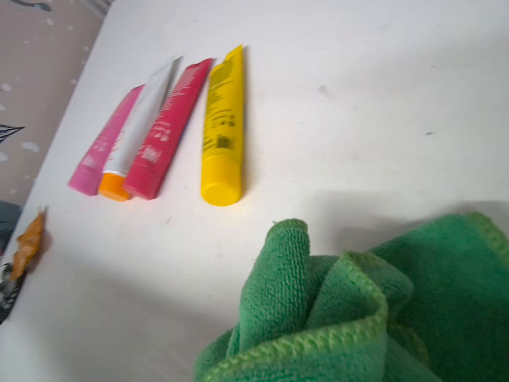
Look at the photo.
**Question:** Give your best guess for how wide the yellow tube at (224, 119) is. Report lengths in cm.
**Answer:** Something like 2.9 centimeters.

